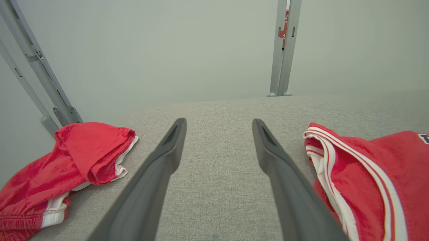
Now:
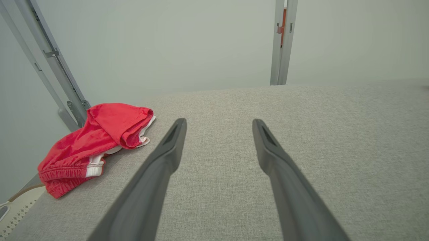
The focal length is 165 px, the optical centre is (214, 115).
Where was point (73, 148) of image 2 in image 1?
[32, 185]
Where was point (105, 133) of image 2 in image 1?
[73, 163]
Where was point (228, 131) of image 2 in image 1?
[223, 161]
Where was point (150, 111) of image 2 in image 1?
[131, 131]
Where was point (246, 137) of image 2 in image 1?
[246, 170]
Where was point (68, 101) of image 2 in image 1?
[54, 108]
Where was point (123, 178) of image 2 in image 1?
[89, 227]
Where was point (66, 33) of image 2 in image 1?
[50, 36]
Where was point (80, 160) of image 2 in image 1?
[33, 208]
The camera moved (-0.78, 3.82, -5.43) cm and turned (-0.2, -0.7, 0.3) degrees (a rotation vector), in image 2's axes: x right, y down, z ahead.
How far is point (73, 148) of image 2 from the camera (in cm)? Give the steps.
Match in image 1: (32, 185)
Lens distortion: too large to triangulate
Depth ≈ 25.7 cm
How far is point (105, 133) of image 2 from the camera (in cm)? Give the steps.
Match in image 1: (73, 163)
Lens distortion: too large to triangulate
Depth ≈ 29.0 cm
